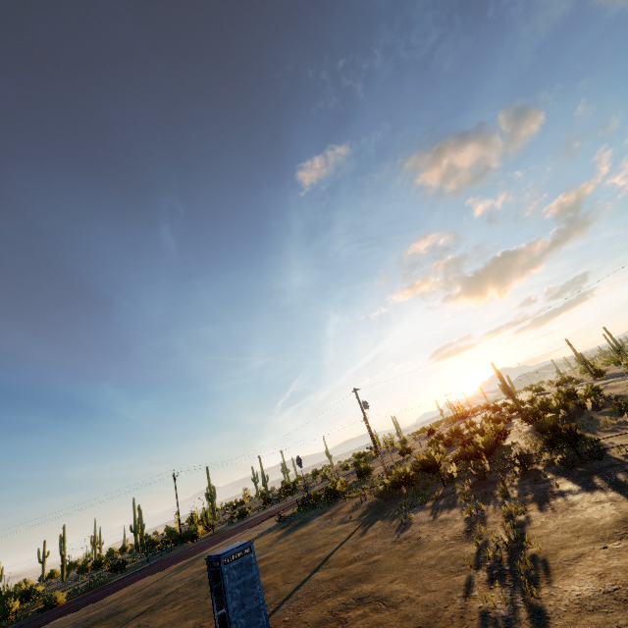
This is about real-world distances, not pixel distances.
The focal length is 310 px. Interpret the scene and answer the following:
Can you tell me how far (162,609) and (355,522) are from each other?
430 inches

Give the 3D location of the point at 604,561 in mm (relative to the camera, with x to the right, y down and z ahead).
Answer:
(6689, 5696, 7219)

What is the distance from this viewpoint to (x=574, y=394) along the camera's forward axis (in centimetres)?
4003

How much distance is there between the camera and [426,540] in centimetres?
1248

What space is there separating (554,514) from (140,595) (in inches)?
948

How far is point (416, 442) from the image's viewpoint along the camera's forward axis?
7075cm

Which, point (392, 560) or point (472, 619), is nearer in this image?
point (472, 619)

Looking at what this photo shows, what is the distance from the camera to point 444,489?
19.5 metres

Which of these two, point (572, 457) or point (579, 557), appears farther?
point (572, 457)

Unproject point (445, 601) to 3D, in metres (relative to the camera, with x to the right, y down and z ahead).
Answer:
(3.33, 7.26, 7.92)

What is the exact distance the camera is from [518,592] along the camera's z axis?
23.7 feet

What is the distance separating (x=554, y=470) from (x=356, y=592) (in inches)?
460

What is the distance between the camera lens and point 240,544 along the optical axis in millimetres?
8766

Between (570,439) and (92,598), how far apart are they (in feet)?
117

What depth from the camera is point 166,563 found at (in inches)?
1104

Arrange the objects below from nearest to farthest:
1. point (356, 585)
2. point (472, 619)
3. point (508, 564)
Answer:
point (472, 619)
point (508, 564)
point (356, 585)

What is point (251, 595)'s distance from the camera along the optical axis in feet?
26.9

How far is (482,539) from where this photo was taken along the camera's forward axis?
1078 centimetres

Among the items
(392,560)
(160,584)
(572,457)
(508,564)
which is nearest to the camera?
(508,564)

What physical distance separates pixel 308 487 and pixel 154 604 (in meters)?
36.0

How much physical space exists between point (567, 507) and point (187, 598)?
1800 centimetres

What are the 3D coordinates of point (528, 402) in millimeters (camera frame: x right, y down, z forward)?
(36381, 15069, 53281)

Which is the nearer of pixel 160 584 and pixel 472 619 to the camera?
pixel 472 619
